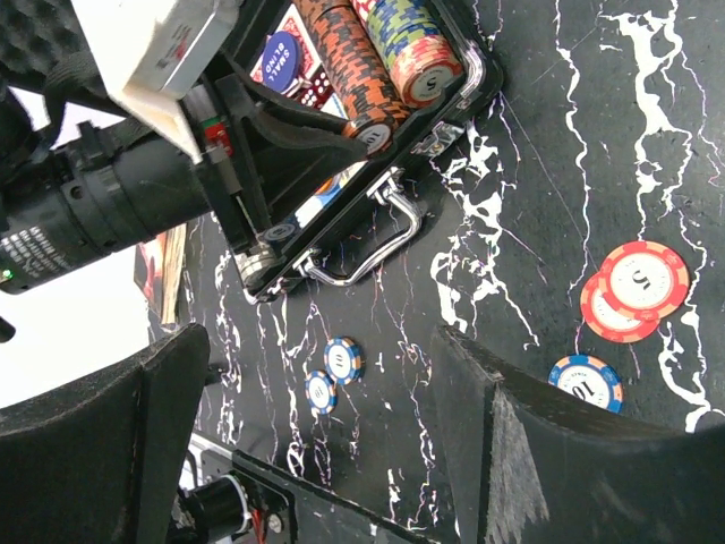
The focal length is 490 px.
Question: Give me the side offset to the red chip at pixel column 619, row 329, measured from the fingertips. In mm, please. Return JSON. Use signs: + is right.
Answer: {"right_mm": 153}

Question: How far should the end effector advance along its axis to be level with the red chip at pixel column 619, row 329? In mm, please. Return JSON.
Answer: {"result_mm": 58}

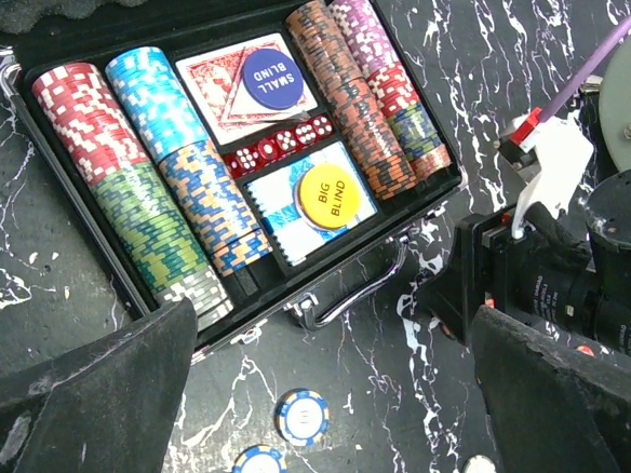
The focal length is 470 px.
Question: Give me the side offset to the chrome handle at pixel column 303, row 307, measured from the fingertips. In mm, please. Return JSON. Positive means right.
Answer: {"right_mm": -22}

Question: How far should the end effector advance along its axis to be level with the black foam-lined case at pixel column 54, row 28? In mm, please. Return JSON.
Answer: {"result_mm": 195}

